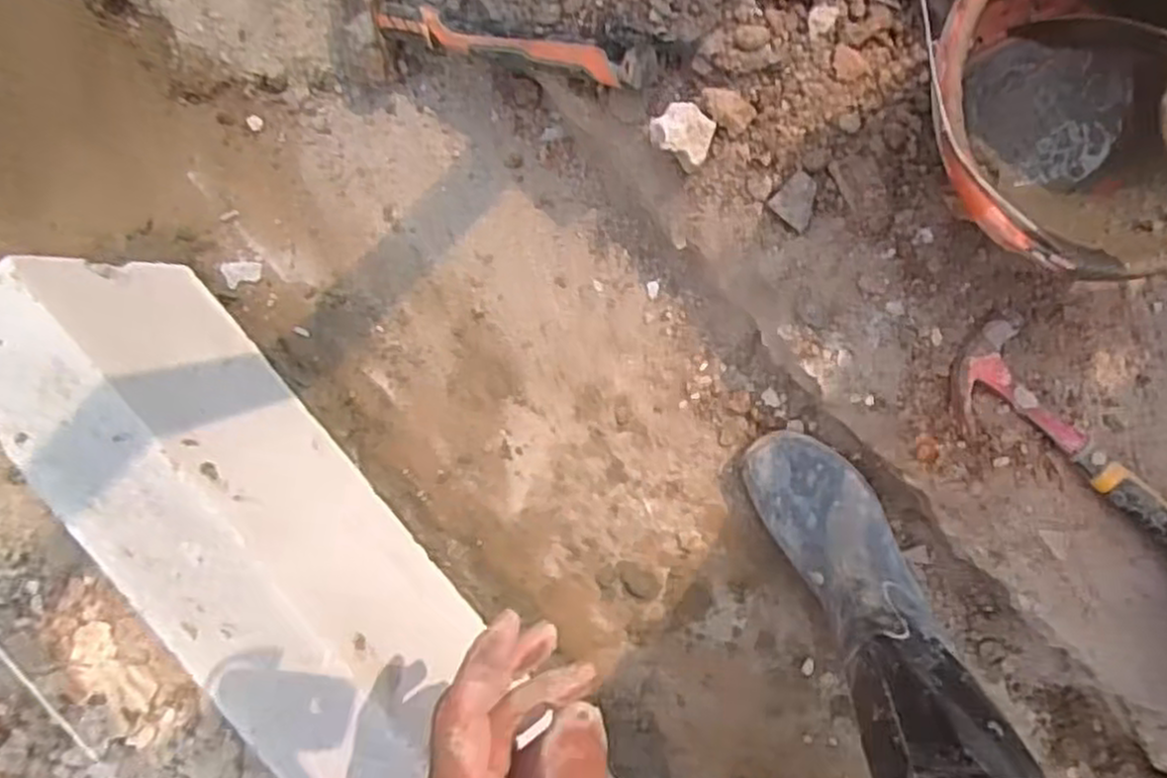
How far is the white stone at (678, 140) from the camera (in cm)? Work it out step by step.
Opposite edges: (651, 118), (705, 161)
Actual span ≈ 5.7 cm
Apparent span = √((705 − 651)² + (161 − 118)²) = 69 px
Focal length ≈ 770 px
Distance = focal length × actual span / apparent span = 770 × 5.7 / 69 = 63.6 cm
